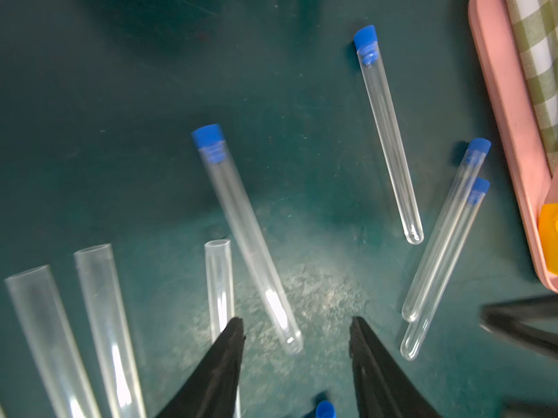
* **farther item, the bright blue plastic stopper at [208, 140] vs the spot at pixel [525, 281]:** the spot at pixel [525, 281]
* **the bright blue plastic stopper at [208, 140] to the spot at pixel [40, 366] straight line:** 155 mm
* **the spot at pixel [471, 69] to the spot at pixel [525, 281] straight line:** 205 mm
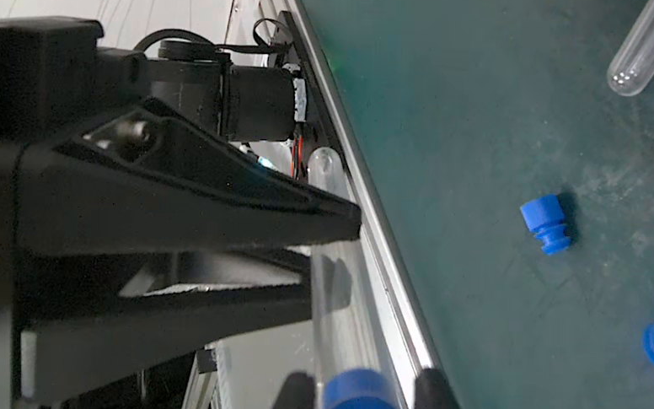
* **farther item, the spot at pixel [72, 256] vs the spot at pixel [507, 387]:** the spot at pixel [507, 387]
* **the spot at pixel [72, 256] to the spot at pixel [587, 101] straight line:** 189 mm
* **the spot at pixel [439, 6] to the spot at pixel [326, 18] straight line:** 170 mm
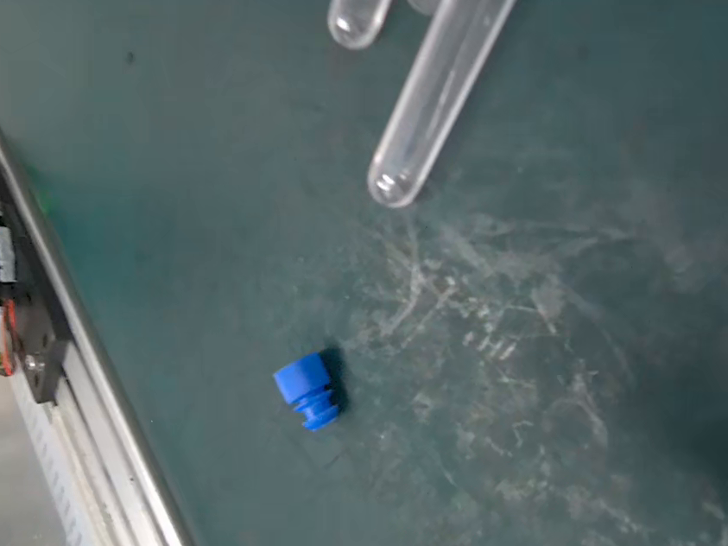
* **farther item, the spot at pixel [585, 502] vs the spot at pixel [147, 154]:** the spot at pixel [147, 154]
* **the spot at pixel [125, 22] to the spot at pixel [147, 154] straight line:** 59 mm
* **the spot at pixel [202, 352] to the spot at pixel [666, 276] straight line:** 169 mm
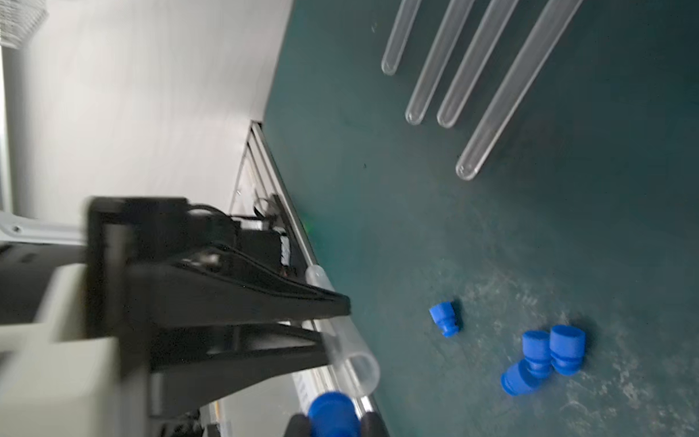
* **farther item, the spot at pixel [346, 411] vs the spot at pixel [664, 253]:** the spot at pixel [664, 253]
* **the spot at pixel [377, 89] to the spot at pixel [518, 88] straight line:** 163 mm
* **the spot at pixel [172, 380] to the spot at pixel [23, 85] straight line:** 640 mm
